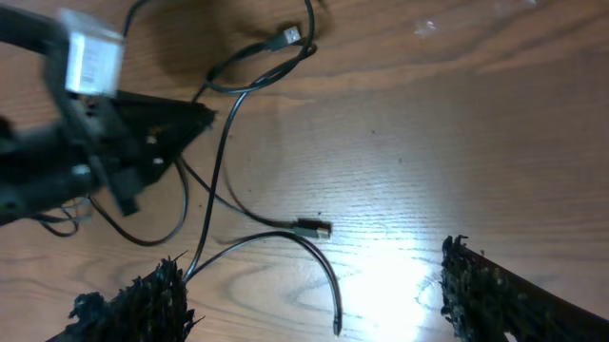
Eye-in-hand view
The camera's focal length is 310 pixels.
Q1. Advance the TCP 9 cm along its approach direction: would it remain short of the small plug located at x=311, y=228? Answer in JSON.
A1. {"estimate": true}

